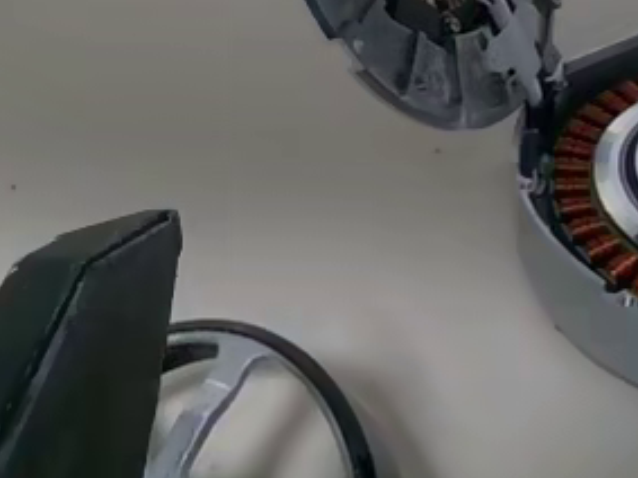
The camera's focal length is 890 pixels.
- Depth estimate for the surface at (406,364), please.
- The depth is 18.0 cm.
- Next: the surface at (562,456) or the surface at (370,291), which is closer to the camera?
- The surface at (562,456) is closer.
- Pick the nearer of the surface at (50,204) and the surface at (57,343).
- The surface at (57,343) is the nearer one.
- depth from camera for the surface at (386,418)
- Roughly 17.3 cm.
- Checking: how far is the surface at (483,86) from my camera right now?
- Roughly 17.1 cm.
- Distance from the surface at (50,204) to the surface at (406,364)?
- It comes to 9.8 cm.
